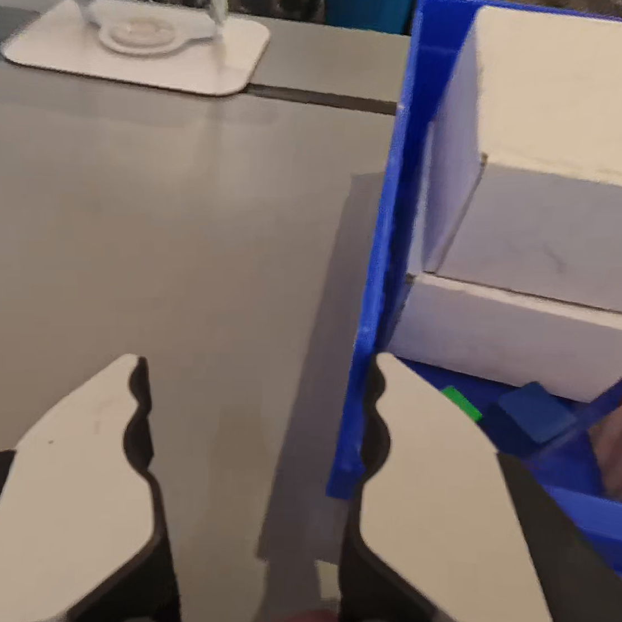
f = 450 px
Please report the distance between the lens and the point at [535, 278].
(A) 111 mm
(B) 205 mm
(B) 205 mm

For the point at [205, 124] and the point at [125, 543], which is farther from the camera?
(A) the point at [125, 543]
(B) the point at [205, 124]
(B) the point at [205, 124]

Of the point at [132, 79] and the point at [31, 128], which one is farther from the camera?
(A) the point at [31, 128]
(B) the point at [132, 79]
(B) the point at [132, 79]

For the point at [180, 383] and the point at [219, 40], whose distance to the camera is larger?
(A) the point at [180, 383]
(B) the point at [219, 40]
(B) the point at [219, 40]

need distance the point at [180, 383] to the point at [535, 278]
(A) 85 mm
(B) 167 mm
(B) 167 mm

